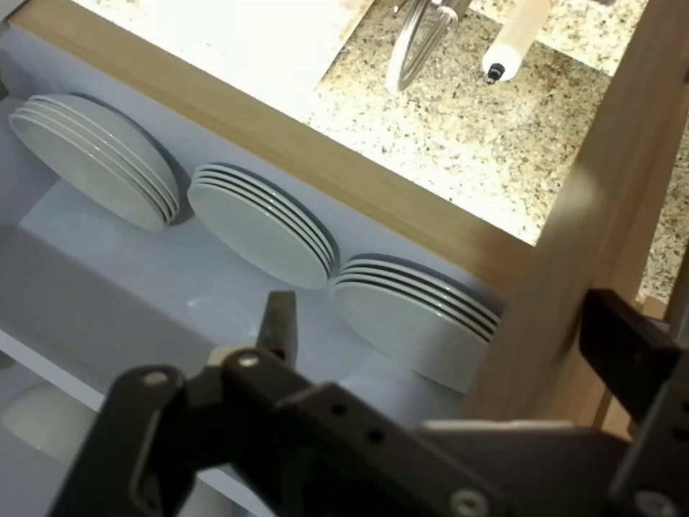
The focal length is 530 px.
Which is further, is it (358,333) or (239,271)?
(239,271)

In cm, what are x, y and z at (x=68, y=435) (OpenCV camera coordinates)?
(-31.4, 20.2, 59.8)

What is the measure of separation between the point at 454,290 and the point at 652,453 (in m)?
0.482

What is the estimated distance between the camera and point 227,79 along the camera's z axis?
0.942 meters

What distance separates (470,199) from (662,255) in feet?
1.110

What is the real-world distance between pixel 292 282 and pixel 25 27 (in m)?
0.452

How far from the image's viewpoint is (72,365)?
60.7cm

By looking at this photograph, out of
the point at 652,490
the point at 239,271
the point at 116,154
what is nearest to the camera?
the point at 652,490

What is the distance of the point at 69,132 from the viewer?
24.37 inches

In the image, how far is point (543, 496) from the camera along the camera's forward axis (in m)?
0.082

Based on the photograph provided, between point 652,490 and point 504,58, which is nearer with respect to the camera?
point 652,490

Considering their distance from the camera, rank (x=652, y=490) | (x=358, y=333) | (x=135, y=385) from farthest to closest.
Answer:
(x=358, y=333) → (x=135, y=385) → (x=652, y=490)

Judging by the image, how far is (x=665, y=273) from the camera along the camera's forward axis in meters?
0.888

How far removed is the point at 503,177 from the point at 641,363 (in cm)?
84.0

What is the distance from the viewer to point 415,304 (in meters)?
0.554

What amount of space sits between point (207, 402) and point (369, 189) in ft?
1.604

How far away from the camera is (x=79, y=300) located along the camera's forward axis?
79.3 cm

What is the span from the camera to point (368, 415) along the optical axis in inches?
3.56

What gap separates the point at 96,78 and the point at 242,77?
0.346 metres

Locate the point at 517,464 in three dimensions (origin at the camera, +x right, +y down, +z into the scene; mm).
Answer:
(29, 35, 88)

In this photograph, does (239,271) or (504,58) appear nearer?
(239,271)

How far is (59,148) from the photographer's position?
0.667 m

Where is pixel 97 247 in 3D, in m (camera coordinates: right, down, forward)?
(-0.385, -0.017, 0.821)
